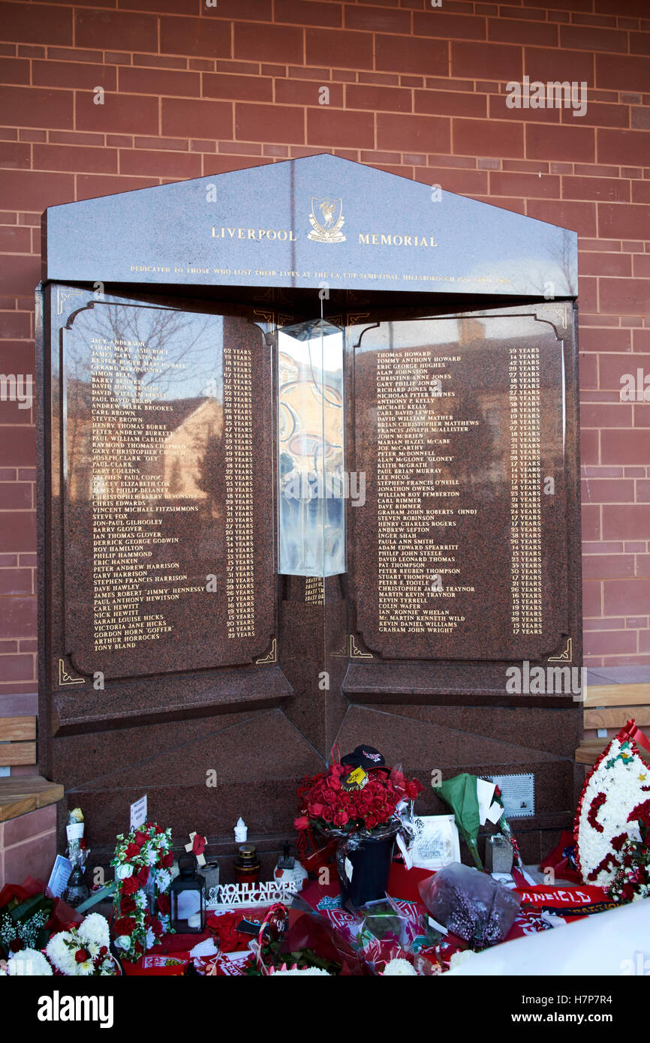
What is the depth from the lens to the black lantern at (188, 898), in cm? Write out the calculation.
Opposite edges: (188, 853), (187, 933)
True size across the line of sight ≈ 28.4 cm
Size in the image = √((188 - 187)² + (933 - 853)²) = 80 px
Focal length ≈ 720 px
Depth = focal length · true size / size in the image = 720 · 28.4 / 80 = 255.6 cm
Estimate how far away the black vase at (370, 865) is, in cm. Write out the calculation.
Opposite edges: (374, 828), (361, 907)
True size across the line of sight ≈ 28.4 cm
Size in the image = √((374 - 361)² + (907 - 828)²) = 80 px
Depth = focal length · true size / size in the image = 720 · 28.4 / 80 = 255.6 cm
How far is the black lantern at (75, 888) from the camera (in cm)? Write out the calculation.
Opposite edges: (80, 865), (65, 902)
True size across the line of sight ≈ 14.6 cm
Size in the image = √((80 - 65)² + (902 - 865)²) = 40 px
Depth = focal length · true size / size in the image = 720 · 14.6 / 40 = 262.8 cm
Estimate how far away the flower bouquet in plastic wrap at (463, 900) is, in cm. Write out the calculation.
Opposite edges: (421, 882), (505, 938)
True size across the line of sight ≈ 34.0 cm
Size in the image = √((505 - 421)² + (938 - 882)²) = 101 px
Depth = focal length · true size / size in the image = 720 · 34.0 / 101 = 242.4 cm
